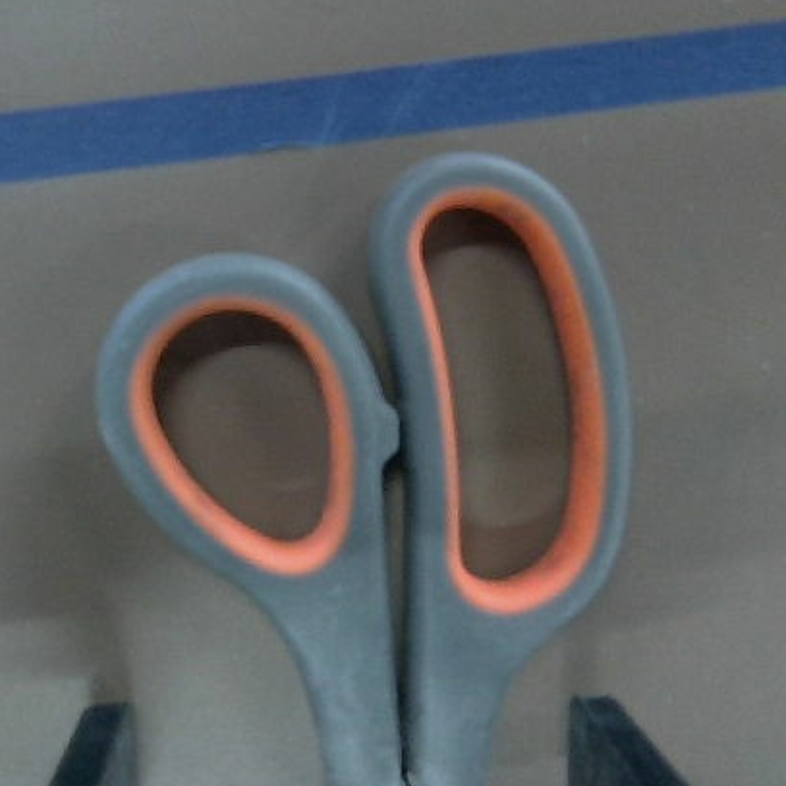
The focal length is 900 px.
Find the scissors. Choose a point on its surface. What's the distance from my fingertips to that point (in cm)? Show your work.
Where the fingertips would meet: pixel (347, 739), depth ~ 16.0 cm
Scissors: pixel (406, 723), depth ~ 14.2 cm
Forward = object depth - fingertip depth = 14.2 - 16.0 = -1.8 cm
Right of the fingertips ~ 0.8 cm
Down from the fingertips ~ -0.9 cm
Total distance = sqrt(forward**2 + right**2 + down**2) = sqrt((-1.8)**2 + 0.8**2 + (-0.9)**2) = 2.2 cm
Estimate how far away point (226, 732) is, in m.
0.15
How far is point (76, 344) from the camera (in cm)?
13.8
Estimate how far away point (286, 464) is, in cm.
14.2
